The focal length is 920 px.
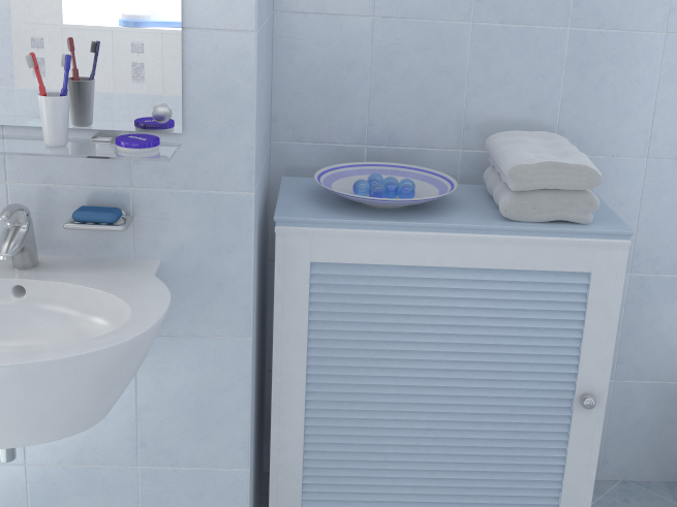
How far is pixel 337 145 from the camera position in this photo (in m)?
2.41

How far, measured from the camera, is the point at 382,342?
2.16 m

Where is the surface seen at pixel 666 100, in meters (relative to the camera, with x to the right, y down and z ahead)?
(0.87, -0.40, 2.38)

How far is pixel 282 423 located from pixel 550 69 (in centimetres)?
113

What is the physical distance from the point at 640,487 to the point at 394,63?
1.47 m

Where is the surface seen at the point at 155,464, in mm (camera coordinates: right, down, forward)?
(-419, 483, 2145)

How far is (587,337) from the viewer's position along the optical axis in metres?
2.15

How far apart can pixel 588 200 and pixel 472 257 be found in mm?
294

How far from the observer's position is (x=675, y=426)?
2.70 meters

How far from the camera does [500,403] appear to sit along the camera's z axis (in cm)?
221

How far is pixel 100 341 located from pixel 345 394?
2.52 feet

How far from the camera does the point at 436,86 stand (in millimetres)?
2361

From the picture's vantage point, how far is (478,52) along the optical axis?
233cm

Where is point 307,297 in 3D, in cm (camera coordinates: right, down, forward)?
(-7, 10, 211)

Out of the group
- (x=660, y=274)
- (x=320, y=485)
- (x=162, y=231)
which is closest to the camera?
(x=162, y=231)

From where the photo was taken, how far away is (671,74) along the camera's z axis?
2353mm

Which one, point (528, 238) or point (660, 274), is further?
point (660, 274)

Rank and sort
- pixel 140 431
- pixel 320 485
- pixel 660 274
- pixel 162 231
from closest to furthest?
pixel 162 231, pixel 140 431, pixel 320 485, pixel 660 274

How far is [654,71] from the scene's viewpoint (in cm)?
235

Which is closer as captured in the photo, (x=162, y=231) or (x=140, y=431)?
(x=162, y=231)

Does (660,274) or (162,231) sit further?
(660,274)

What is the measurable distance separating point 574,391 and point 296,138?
95 cm

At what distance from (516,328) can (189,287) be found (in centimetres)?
76
